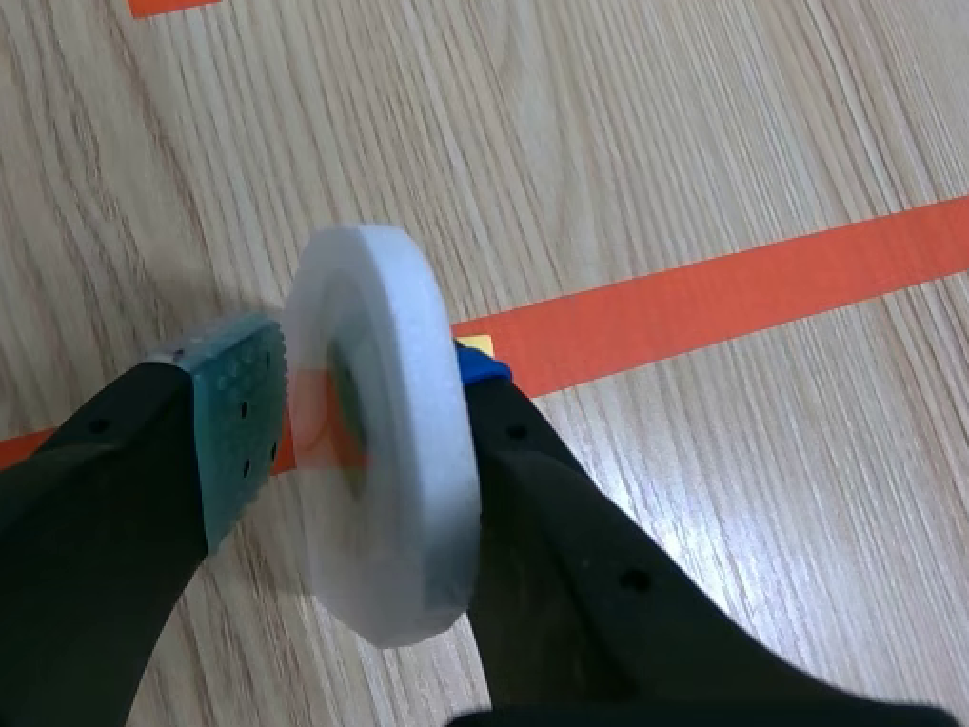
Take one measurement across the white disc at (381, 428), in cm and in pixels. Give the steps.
Physical size ≈ 4.9 cm
Edge pixels: (356, 227), (408, 643)
Size in pixels = √((408 - 356)² + (643 - 227)²) = 419 px
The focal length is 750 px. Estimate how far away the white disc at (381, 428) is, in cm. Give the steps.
Distance from the camera = focal length × physical size / size in pixels = 750 × 4.9 / 419 = 8.8 cm
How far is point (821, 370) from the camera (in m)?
0.186
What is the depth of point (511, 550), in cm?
7.5
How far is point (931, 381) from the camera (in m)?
0.194
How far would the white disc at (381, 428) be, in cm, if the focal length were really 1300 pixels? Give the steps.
Distance from the camera = focal length × physical size / size in pixels = 1300 × 4.9 / 419 = 15.2 cm
